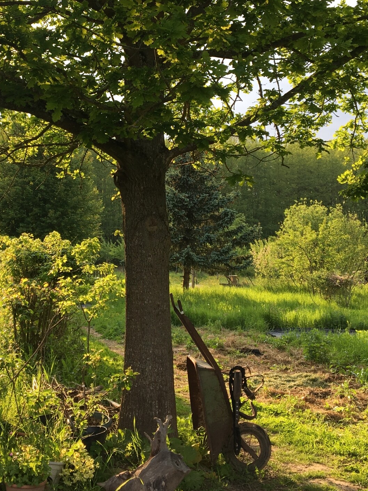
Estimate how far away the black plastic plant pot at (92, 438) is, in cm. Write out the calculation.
Opposite edges: (81, 438), (105, 438)
True size ~ 22.4 cm
Apparent size = 105 - 81 = 24 px
Focal length ~ 570 px
Depth = focal length * true size / apparent size = 570 * 22.4 / 24 = 532.0 cm
